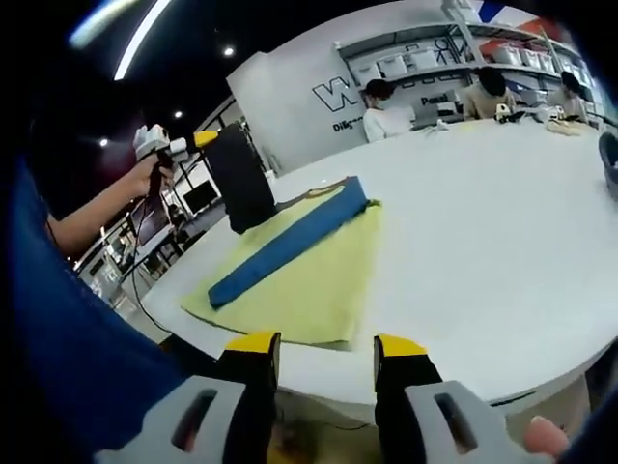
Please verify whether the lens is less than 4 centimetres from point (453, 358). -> No
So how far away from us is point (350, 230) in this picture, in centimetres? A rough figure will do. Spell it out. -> Thirty centimetres
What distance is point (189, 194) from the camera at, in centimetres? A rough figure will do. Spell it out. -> Two hundred sixty-three centimetres
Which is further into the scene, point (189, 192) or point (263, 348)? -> Point (189, 192)
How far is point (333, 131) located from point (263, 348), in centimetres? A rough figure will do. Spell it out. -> Three hundred five centimetres
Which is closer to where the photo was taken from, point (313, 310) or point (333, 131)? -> Point (313, 310)
